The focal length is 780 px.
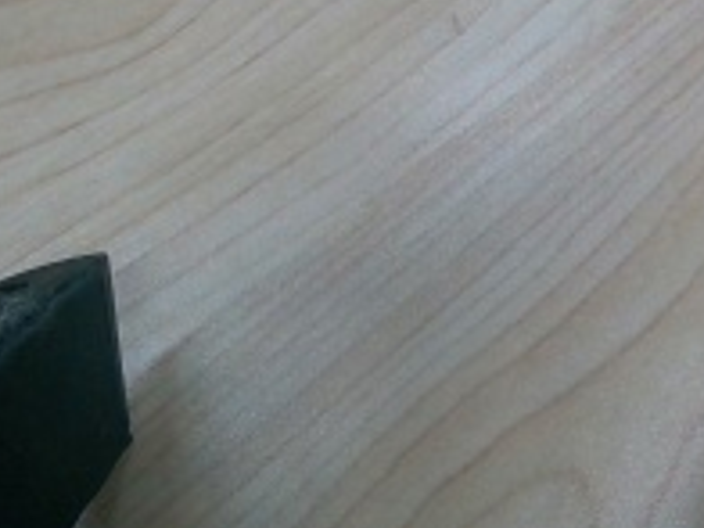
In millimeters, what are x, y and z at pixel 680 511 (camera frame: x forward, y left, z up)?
(90, -39, -30)

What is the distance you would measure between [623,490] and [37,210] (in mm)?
88

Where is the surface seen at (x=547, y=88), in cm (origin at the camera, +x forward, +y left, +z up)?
(11.8, -3.0, 2.7)

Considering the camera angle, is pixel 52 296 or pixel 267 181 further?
pixel 267 181

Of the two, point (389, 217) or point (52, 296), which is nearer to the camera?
point (52, 296)

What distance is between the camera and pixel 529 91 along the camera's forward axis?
0.118 metres

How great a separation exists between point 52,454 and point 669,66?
0.331 feet

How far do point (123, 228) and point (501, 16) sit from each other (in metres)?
0.067

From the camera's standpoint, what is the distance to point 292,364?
0.336 feet

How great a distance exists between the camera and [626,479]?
0.304ft

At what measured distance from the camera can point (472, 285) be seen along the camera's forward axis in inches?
4.14

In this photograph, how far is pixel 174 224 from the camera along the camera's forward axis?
11.3 cm

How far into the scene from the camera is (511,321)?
0.102 meters

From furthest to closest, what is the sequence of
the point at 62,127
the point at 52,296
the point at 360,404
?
the point at 62,127 > the point at 360,404 > the point at 52,296

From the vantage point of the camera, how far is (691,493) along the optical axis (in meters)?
0.091

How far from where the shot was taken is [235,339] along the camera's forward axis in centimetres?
10.5

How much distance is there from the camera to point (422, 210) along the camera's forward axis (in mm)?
110

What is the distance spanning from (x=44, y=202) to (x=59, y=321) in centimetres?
4.5

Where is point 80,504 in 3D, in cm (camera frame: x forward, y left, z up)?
(7.9, 2.7, -2.4)

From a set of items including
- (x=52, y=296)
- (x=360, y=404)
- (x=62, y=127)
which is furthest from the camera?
(x=62, y=127)

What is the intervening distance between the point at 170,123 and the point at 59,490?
0.061 metres

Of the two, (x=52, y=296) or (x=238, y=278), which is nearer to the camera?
(x=52, y=296)

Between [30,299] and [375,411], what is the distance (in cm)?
4.3
